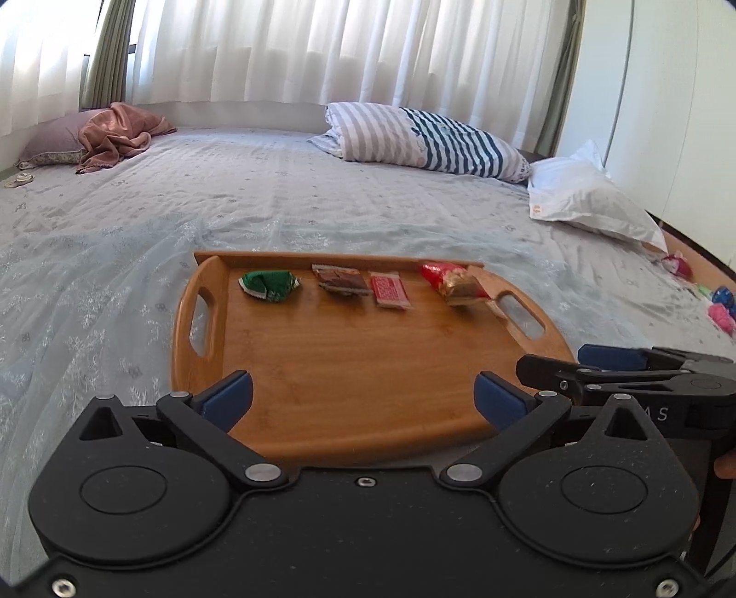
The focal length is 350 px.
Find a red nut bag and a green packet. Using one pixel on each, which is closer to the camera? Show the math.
Red nut bag: at (453, 283), depth ≈ 36.3 cm
Green packet: at (269, 285), depth ≈ 31.9 cm
Compare the depths: 31.9 < 36.3
Closer to the camera: green packet
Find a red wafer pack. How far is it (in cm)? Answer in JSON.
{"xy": [390, 291], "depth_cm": 37.1}
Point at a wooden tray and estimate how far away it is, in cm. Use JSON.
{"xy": [350, 382], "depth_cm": 26.0}
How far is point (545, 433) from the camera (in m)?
0.073
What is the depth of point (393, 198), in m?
0.767
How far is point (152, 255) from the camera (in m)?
0.339
